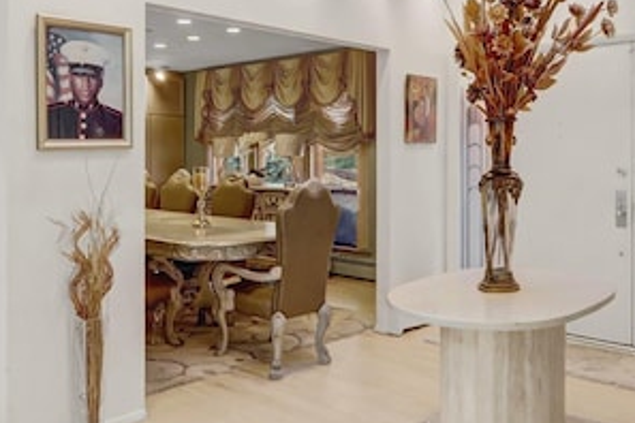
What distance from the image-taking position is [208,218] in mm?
5069

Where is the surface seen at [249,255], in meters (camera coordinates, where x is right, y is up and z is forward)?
(-0.45, -0.27, 4.31)

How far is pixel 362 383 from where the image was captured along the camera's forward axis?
4.09 m

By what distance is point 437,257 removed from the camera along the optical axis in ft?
18.4

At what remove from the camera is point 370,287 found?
7053 mm

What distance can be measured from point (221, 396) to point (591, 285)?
6.52 feet

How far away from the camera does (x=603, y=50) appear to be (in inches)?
190

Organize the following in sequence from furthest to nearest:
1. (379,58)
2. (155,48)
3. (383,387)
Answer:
(155,48) → (379,58) → (383,387)

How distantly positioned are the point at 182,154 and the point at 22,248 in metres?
6.54

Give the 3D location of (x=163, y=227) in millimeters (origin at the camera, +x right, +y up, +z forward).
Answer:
(-1129, -108, 4853)

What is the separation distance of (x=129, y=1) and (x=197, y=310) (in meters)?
2.97

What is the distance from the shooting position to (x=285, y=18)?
4.06m

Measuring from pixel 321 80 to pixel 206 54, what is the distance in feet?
5.07

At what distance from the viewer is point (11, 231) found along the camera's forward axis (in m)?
2.82

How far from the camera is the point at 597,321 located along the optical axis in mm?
5008

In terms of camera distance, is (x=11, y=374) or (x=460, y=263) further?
(x=460, y=263)

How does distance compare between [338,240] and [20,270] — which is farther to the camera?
[338,240]

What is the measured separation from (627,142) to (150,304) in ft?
11.3

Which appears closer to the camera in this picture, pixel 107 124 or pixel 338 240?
pixel 107 124

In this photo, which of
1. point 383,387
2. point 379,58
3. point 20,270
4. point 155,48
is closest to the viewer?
point 20,270

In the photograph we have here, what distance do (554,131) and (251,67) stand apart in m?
4.13

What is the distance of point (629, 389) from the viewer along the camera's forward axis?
13.6 ft

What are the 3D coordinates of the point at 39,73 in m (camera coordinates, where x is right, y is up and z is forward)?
(-1.23, 0.61, 2.82)
